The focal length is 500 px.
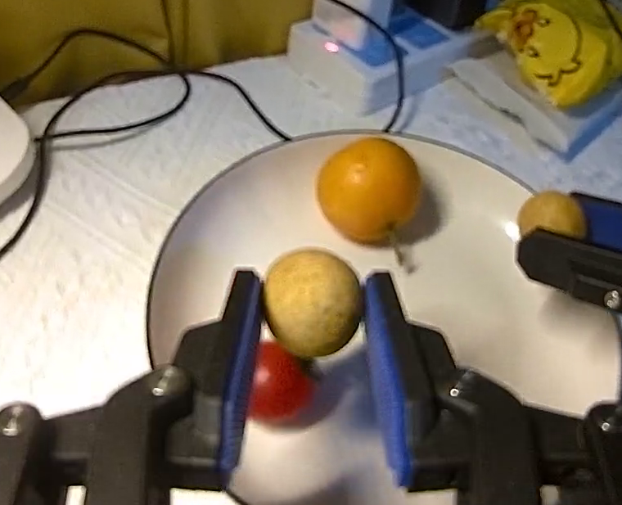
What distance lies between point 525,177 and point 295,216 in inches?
5.48

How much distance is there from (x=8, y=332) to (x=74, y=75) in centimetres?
16.6

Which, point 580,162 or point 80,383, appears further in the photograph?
point 580,162

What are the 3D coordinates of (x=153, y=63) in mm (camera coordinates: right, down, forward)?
(-98, -114, 282)

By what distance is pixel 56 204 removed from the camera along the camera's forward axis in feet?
0.70

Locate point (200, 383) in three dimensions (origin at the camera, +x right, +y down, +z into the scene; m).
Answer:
(-0.019, 0.024, 0.086)

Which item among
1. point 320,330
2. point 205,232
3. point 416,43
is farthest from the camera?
point 416,43

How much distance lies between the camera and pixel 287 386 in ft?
0.50

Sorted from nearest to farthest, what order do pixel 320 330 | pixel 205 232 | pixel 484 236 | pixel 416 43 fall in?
pixel 320 330 → pixel 205 232 → pixel 484 236 → pixel 416 43

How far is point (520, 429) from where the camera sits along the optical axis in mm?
71

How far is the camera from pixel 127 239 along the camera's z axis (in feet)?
0.69

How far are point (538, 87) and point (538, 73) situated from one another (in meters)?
0.01

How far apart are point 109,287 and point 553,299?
0.610 feet

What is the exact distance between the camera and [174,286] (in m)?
0.17

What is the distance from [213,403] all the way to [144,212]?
15.7cm

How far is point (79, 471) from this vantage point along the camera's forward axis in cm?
7.3

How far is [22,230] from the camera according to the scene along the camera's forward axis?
0.20m

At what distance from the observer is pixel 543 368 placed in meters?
0.18

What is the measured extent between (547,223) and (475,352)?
0.06 meters

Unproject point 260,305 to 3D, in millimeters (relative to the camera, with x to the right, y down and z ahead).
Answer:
(-12, 12, 116)

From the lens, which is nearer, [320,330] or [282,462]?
[320,330]

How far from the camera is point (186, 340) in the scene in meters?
0.10

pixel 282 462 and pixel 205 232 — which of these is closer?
pixel 282 462
